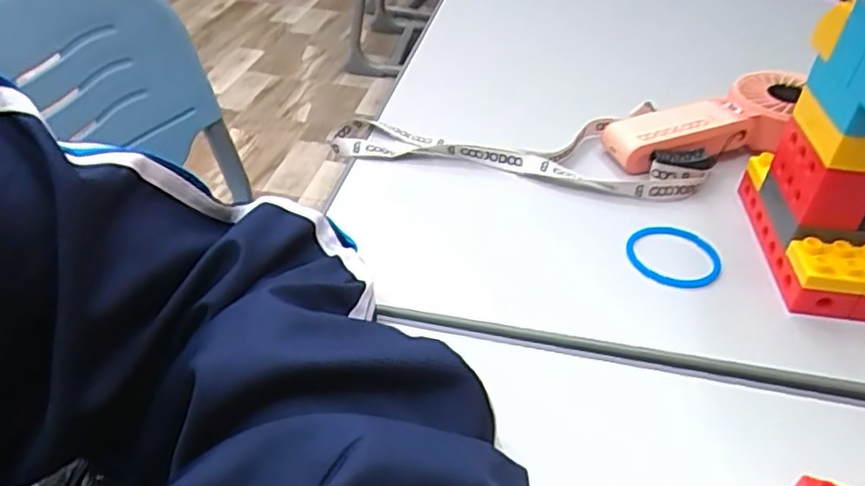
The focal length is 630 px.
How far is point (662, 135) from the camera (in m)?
0.446
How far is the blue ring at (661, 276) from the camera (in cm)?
39.0
